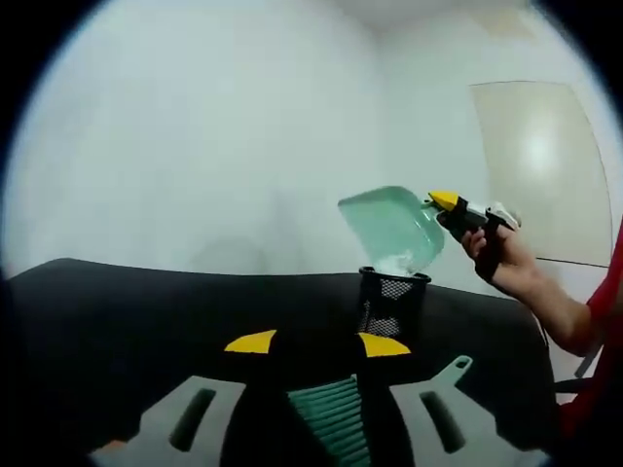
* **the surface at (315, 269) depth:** 29.7in
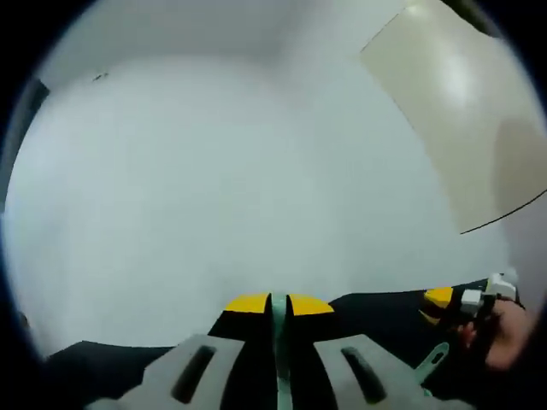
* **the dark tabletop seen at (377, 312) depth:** 16.5in
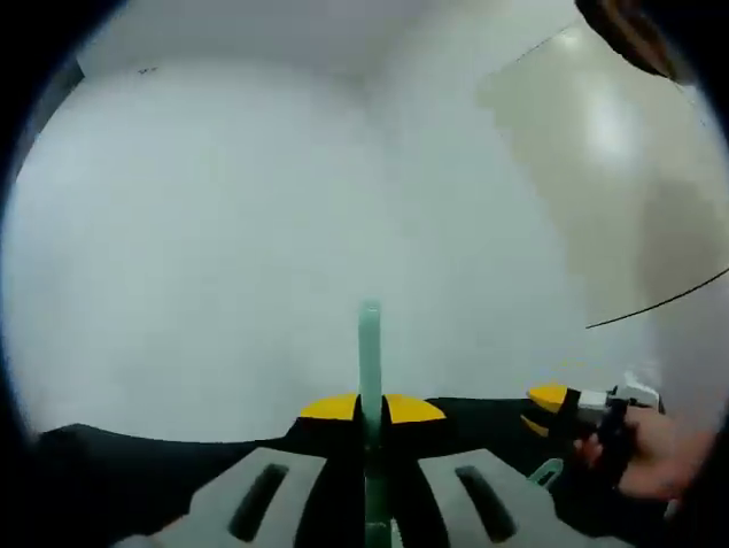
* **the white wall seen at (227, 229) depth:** 23.4in
